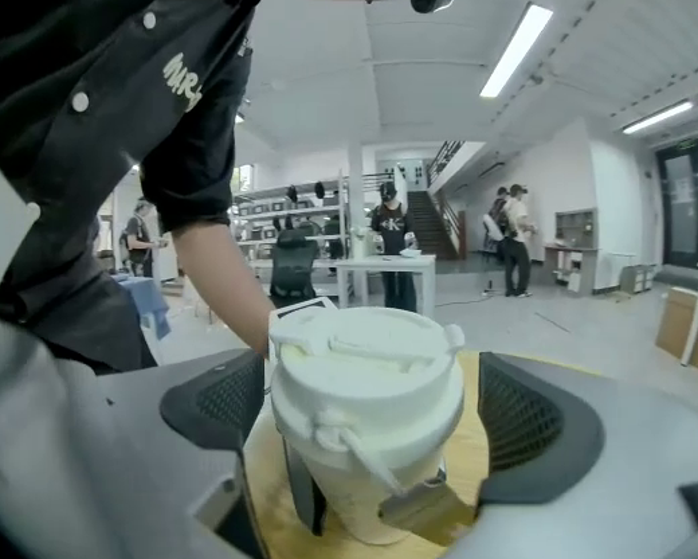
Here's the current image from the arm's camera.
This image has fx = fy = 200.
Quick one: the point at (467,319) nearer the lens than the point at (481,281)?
Yes
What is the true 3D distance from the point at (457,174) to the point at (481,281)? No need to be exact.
Approximately 3.0m
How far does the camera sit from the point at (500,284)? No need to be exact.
Approximately 3.1m
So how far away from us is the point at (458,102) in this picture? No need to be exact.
Approximately 2.0m
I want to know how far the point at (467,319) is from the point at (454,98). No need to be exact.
Approximately 3.0m
